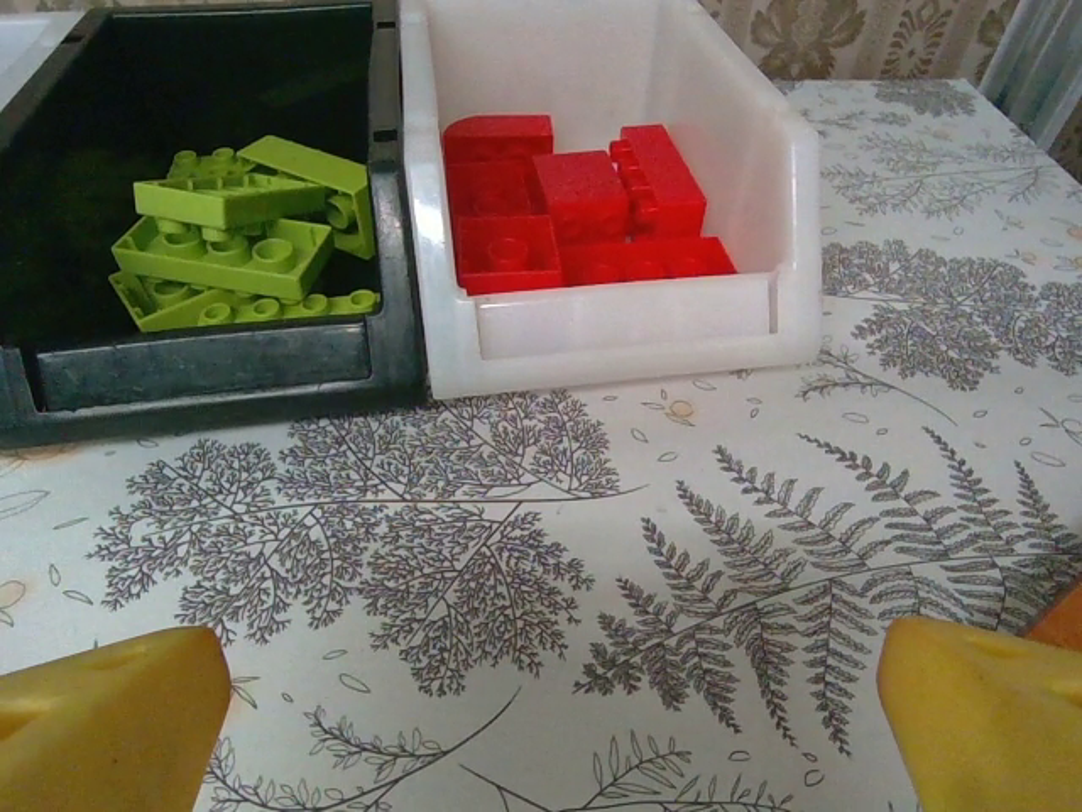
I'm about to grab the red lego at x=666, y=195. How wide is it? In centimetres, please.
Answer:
about 2.6 centimetres
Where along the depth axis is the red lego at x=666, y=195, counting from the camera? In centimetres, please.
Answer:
about 25.1 centimetres
